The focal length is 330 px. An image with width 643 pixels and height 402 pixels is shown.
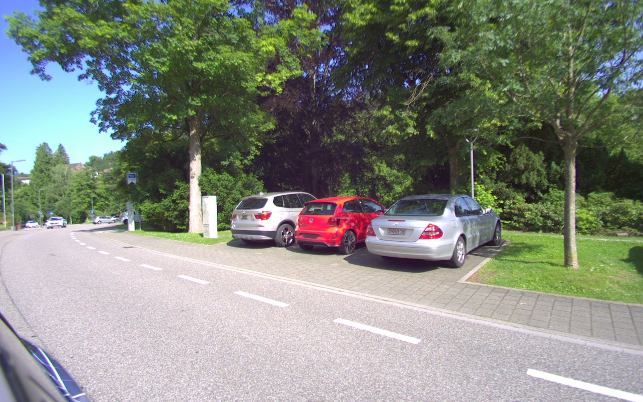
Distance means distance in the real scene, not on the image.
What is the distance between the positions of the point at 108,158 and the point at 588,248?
3844cm

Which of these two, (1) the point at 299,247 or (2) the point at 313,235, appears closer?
(2) the point at 313,235

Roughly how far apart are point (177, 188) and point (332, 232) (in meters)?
13.0

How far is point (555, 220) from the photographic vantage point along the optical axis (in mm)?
14723

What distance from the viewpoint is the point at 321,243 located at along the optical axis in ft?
27.6

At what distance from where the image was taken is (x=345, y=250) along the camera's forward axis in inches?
331

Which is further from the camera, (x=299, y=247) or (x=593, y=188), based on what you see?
(x=593, y=188)

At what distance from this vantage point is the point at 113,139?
21258 millimetres

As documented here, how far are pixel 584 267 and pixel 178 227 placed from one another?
18217 mm

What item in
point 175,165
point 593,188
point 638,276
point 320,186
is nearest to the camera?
point 638,276

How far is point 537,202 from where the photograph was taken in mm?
18355

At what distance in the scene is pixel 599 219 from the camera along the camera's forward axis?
45.3 feet

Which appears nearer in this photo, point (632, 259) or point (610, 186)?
point (632, 259)

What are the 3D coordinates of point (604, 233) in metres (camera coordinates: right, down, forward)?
(11.44, 1.30, 13.25)

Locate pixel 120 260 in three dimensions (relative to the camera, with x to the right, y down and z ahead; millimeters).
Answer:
(-5476, 1646, 9328)

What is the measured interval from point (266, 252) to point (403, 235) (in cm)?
455

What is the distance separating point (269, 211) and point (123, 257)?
14.9 feet

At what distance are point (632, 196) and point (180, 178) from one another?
2241 cm

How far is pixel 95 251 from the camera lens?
11594 millimetres

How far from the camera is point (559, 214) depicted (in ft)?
48.0

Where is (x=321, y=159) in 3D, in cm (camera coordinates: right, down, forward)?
(42, -344, 2938)

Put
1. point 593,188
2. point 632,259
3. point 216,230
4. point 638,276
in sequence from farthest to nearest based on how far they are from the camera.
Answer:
point 593,188 > point 216,230 > point 632,259 > point 638,276

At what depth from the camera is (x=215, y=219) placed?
13167mm
